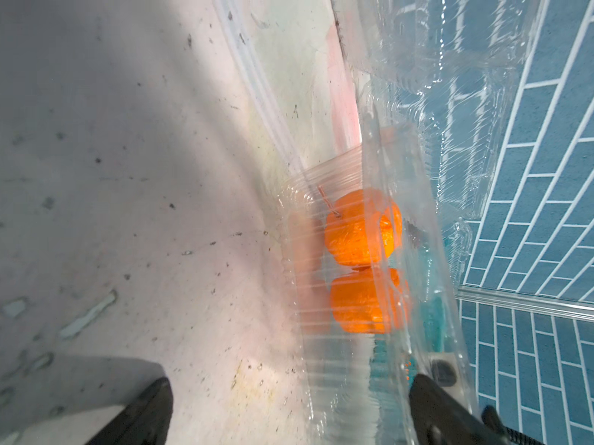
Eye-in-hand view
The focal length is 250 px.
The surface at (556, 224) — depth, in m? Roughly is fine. 0.51 m
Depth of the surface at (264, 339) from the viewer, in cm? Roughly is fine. 15 cm
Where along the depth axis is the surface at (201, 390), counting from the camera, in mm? 107 mm
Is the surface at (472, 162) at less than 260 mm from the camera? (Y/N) N
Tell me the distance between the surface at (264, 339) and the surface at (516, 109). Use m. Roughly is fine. 0.48 m
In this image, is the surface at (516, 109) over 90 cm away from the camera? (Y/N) N
